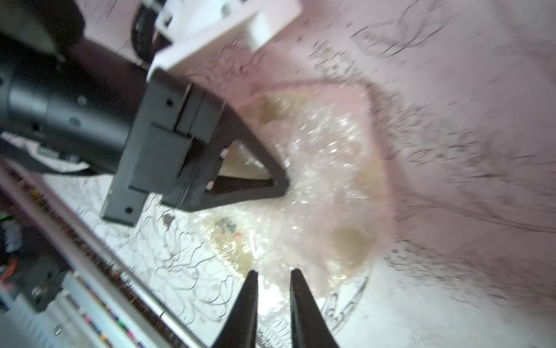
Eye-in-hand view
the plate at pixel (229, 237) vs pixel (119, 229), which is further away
Pixel (119, 229) is further.
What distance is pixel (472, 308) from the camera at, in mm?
139 millimetres or so.
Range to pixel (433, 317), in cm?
14.5 centimetres from the camera.
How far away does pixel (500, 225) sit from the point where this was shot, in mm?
The depth is 136 millimetres.
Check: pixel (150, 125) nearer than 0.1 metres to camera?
yes
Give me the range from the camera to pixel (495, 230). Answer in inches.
5.4 inches from the camera.
